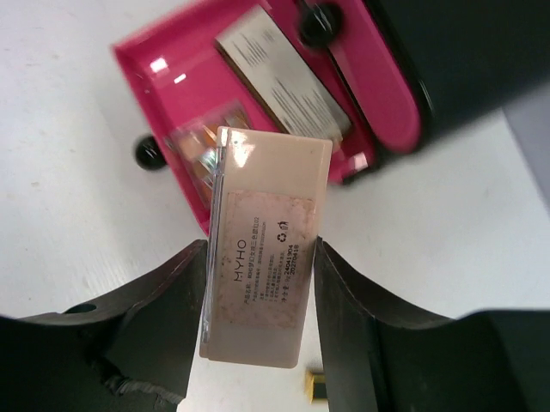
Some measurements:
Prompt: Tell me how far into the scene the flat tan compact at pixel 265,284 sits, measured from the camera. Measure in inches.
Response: 6 in

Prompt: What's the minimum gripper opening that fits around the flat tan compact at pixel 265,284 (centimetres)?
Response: 4 cm

